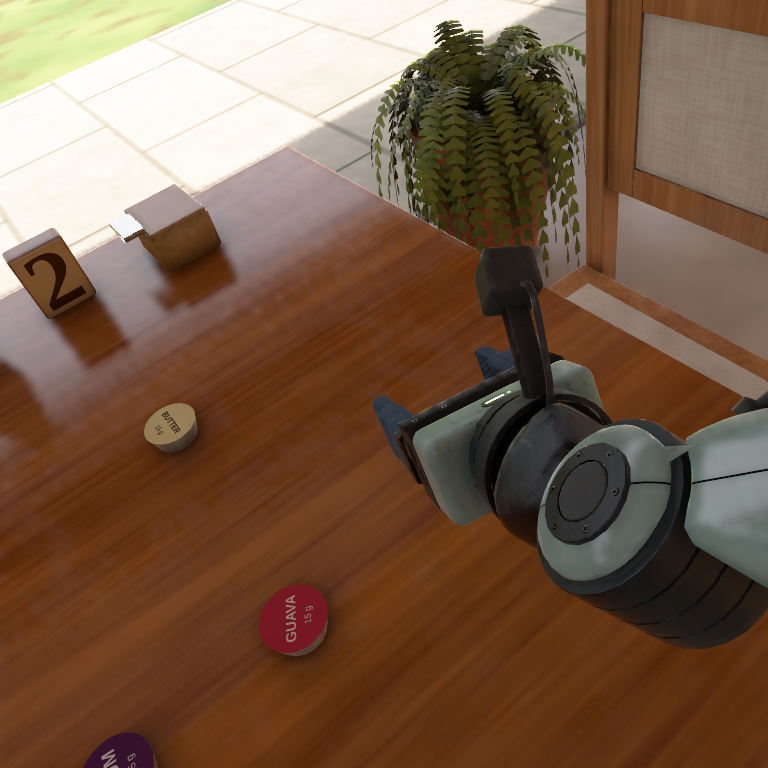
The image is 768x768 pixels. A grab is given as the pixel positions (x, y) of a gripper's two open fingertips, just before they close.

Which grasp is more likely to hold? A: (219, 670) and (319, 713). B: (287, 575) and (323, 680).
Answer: B

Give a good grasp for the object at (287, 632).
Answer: [[255, 660], [341, 594]]

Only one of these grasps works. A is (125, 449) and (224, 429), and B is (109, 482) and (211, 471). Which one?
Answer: A

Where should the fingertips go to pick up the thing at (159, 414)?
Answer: [[141, 454], [209, 412]]

